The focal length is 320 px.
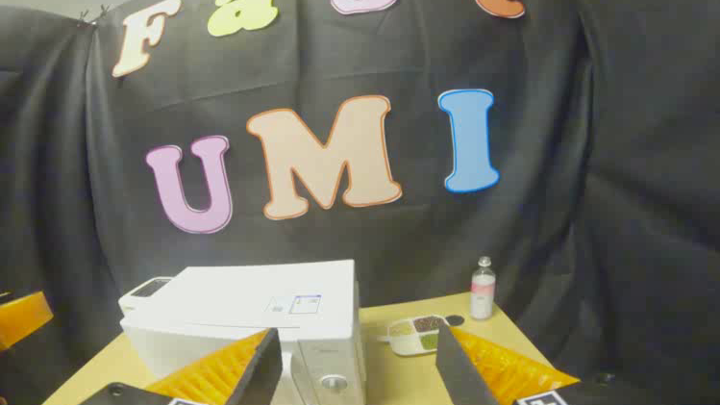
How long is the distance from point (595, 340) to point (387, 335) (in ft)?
2.396

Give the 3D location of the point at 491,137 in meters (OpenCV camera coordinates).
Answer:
(0.360, -0.203, 0.771)

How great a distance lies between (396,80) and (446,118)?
0.567 feet

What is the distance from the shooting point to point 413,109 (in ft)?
2.472

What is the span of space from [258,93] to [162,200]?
18.66 inches

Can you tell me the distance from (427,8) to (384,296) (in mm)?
963

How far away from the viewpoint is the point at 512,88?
0.740 metres

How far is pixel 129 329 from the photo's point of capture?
386mm

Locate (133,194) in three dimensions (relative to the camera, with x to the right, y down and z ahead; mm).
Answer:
(-744, -30, 808)

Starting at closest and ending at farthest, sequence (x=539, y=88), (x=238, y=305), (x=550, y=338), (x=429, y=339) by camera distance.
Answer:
(x=238, y=305) < (x=429, y=339) < (x=539, y=88) < (x=550, y=338)

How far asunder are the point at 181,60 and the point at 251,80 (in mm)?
265

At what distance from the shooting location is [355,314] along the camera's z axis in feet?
1.572

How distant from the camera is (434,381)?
0.516 metres

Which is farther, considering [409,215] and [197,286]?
[409,215]

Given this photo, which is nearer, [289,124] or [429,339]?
[429,339]

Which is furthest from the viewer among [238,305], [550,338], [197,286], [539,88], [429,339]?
[550,338]

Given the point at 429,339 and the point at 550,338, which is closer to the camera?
the point at 429,339

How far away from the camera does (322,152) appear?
2.540 ft

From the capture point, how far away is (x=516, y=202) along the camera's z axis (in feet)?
2.637

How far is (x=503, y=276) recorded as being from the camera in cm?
85.7

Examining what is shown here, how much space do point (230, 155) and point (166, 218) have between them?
32.9 cm

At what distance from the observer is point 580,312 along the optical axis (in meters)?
0.790

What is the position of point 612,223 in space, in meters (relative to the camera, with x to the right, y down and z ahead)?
(0.744, 0.069, 0.671)
